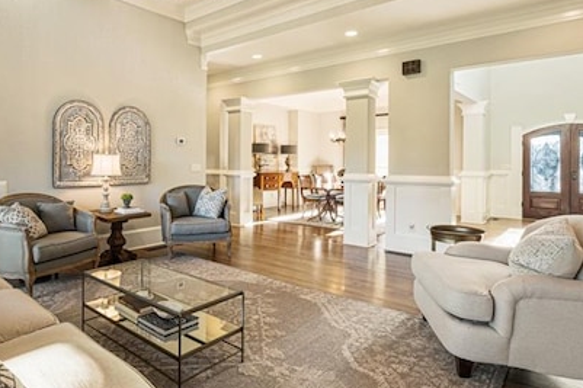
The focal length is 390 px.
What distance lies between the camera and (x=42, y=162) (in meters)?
4.02

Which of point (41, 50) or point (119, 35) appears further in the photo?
point (119, 35)

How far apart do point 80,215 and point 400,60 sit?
4.54 meters

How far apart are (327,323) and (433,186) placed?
2.90 m

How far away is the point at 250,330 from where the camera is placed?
2.89 metres

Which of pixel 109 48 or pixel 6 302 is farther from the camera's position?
pixel 109 48

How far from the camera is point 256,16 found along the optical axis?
4.90 m

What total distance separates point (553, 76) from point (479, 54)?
467 centimetres

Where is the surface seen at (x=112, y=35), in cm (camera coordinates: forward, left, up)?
(453, 231, 204)

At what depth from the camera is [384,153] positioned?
1093cm

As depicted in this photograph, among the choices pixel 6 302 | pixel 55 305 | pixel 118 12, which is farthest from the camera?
pixel 118 12

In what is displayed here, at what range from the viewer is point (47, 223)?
12.1ft

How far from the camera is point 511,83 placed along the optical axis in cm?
885

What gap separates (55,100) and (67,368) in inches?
147

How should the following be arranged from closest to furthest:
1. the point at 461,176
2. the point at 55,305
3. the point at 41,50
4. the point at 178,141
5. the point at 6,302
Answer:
the point at 6,302 → the point at 55,305 → the point at 41,50 → the point at 178,141 → the point at 461,176

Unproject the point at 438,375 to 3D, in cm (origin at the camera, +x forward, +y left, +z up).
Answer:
(250, -81, -103)

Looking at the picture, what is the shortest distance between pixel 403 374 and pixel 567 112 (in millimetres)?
8128

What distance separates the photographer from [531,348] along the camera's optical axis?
7.68ft

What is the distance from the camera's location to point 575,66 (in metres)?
8.33

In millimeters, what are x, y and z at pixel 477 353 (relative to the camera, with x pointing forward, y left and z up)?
(2403, -977, -855)

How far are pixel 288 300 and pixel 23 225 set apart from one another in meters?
2.47

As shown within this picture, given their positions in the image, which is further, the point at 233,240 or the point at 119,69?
the point at 233,240

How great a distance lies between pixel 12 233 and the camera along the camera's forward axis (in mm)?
3176
